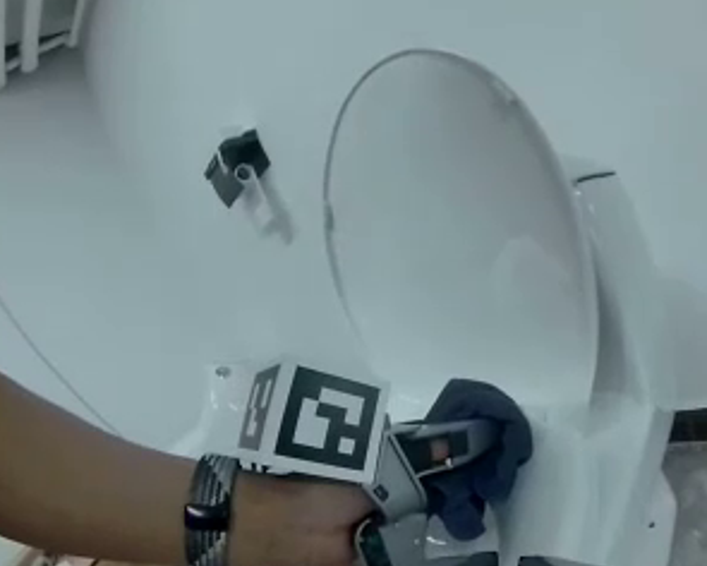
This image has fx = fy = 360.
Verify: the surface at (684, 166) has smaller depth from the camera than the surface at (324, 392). No.
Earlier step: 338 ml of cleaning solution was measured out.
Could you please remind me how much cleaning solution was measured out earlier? 338 ml of cleaning solution was measured out.
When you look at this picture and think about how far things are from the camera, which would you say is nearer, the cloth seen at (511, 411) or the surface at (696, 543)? cloth seen at (511, 411)
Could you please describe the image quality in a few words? Soft, slightly blurry, with a cool tint
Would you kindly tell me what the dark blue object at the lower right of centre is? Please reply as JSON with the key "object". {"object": "cloth"}
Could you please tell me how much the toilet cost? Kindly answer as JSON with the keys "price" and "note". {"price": null, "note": "I can't tell the price from the photo."}
